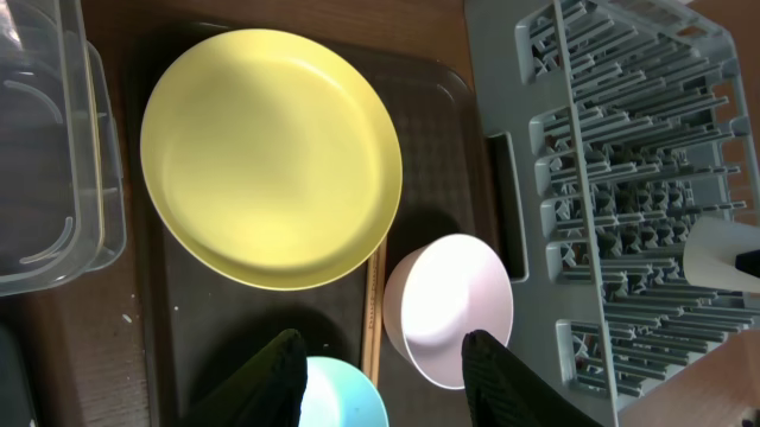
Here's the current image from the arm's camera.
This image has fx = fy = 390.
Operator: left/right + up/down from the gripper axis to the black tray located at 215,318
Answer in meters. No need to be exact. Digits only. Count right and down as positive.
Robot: -0.11, 0.10
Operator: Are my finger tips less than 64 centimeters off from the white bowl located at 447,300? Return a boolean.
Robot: true
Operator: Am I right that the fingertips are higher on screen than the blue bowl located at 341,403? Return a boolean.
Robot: true
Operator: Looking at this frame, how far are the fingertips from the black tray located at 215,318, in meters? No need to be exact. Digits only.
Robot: 0.19
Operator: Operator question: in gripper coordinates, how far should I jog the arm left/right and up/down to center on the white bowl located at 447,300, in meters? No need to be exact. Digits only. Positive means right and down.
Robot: 0.06, 0.15
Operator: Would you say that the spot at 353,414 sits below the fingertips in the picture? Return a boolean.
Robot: true
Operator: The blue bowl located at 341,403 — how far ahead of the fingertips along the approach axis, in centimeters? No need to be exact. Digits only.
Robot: 12
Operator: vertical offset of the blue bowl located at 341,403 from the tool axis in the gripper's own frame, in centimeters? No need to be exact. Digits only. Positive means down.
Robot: 17
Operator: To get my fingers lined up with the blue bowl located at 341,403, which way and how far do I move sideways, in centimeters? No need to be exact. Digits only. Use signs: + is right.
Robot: -3
